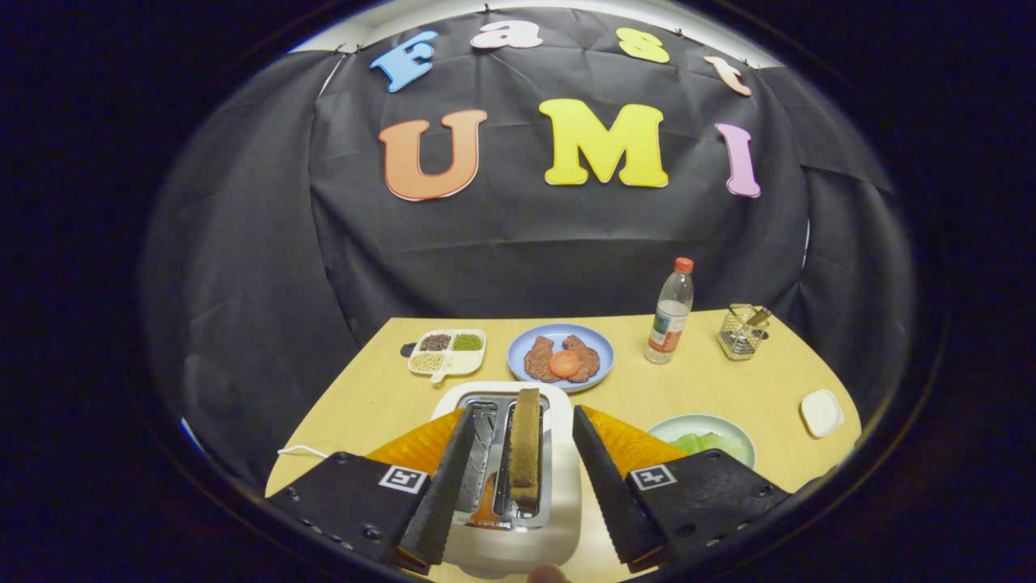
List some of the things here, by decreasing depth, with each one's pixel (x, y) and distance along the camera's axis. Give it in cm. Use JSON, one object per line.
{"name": "colorful foam letter", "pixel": [405, 178], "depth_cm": 61.5}
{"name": "colorful foam letter", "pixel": [634, 132], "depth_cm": 54.6}
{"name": "blue plate", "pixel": [520, 347], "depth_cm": 53.8}
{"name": "white divided tray", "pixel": [454, 363], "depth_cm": 50.0}
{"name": "brown steak", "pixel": [537, 360], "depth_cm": 49.5}
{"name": "brown steak", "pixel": [589, 360], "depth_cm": 48.0}
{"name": "tomato slice", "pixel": [565, 363], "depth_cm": 46.9}
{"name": "clear plastic bottle", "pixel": [676, 297], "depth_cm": 40.5}
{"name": "light green plate", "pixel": [669, 430], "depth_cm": 29.1}

